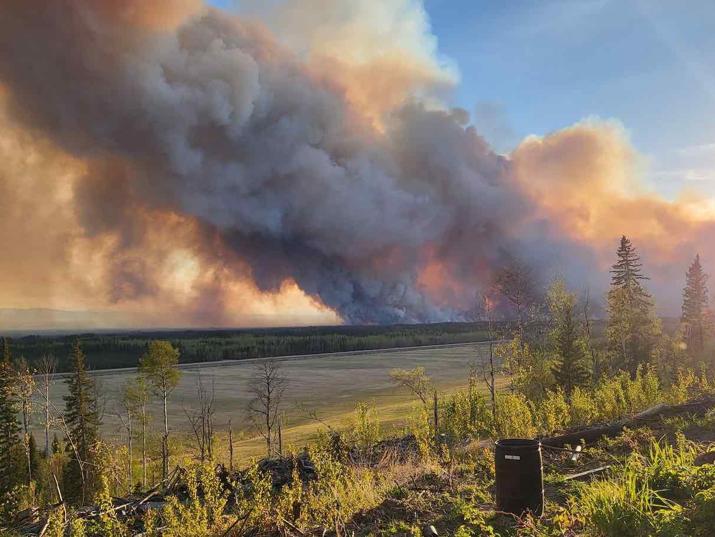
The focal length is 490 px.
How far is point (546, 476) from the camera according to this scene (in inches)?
402

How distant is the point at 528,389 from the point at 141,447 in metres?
46.0

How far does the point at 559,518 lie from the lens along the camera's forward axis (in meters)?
6.42

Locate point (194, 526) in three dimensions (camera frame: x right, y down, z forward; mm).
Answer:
(-2809, 4464, 8540)

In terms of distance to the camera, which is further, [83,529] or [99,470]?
[99,470]

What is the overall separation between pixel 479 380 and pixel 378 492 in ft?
213

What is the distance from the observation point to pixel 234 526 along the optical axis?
908cm

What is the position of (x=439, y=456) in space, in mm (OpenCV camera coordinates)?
(2562, 5882, 15139)

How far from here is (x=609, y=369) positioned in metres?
41.5

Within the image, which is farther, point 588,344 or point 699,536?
point 588,344

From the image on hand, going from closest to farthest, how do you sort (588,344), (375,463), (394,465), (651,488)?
(651,488), (394,465), (375,463), (588,344)

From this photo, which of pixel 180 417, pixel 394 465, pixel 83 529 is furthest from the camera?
pixel 180 417

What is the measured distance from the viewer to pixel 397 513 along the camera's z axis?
921cm

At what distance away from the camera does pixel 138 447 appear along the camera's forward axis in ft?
192

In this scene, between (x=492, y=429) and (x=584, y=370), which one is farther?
(x=584, y=370)

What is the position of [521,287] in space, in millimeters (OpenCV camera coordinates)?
(16531, 1934, 48541)

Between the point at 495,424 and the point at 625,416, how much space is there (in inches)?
227

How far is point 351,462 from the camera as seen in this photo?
15886 millimetres

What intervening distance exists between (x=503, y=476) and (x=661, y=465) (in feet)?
7.96

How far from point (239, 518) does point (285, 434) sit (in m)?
48.7

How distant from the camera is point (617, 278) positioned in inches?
2112

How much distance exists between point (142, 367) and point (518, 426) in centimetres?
5117

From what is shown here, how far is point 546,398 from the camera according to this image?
32218mm
